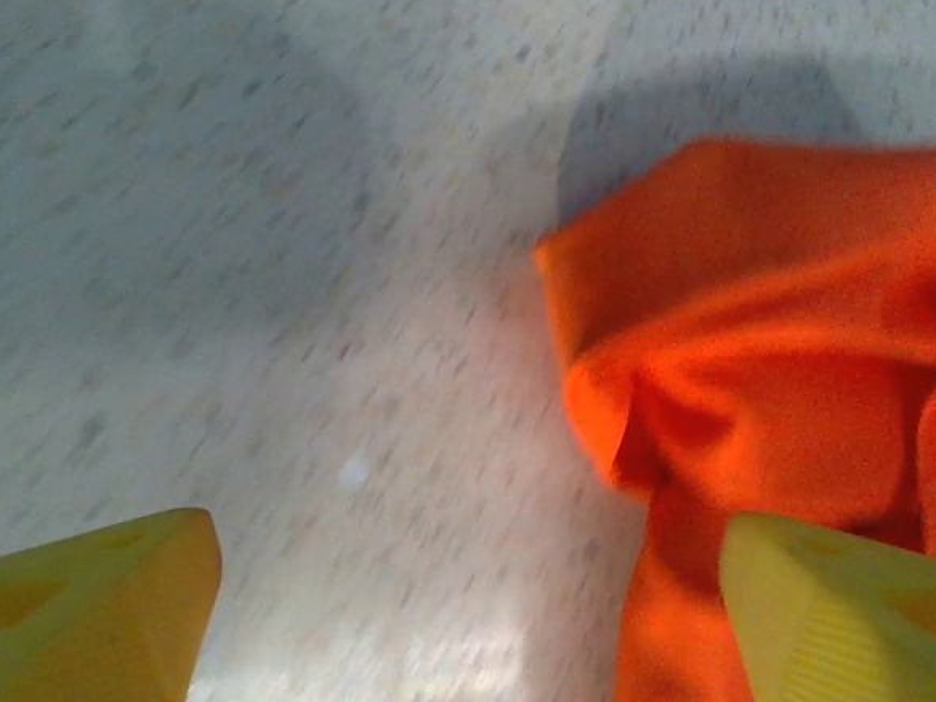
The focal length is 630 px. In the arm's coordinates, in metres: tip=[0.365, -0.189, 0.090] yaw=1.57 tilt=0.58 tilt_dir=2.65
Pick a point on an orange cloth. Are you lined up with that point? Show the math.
Orange cloth: at (779, 350)
Where the gripper would land: (386, 454)
Error right in the image ≈ 0.079 m
Error up in the image ≈ 0.028 m
Image right, in the arm's axes = (cos(yaw), sin(yaw)) = (cos(1.57), sin(1.57)) = (0.001, 1.000)
Image up, in the arm's axes = (-sin(yaw), cos(yaw)) = (-1.000, 0.001)
Move = error right × image right + error up × image up = 0.079 × (0.001, 1.000) + 0.028 × (-1.000, 0.001) = (-0.028, 0.079) m
Goal = tip + move = (0.365, -0.189) + (-0.028, 0.079) = (0.337, -0.110) m
Length of the move = √((-0.028)² + 0.079²) = 0.084 m
Lined up (within 0.02 m)? 0.084 ≥ 0.02, so no
